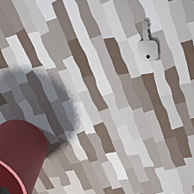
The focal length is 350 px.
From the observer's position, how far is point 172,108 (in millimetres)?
367

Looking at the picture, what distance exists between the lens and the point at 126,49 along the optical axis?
355 millimetres

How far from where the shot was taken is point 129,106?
379 millimetres

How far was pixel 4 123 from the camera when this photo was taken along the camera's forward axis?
1.343 ft

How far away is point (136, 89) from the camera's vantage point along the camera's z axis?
0.37m

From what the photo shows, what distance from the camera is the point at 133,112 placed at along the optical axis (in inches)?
14.98

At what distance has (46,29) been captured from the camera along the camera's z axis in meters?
0.37

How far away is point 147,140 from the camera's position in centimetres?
39.0
